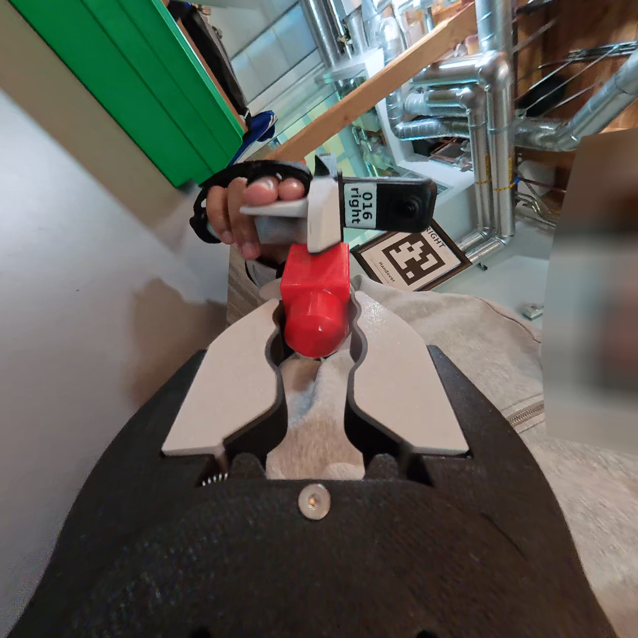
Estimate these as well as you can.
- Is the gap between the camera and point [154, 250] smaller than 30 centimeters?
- yes
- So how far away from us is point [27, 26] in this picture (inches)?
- 9.1 inches
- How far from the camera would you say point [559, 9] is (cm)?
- 220.3 centimeters
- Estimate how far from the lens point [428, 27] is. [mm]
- 2959 millimeters
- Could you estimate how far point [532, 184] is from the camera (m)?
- 2.836 meters
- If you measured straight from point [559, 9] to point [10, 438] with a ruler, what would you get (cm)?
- 393.6 centimeters
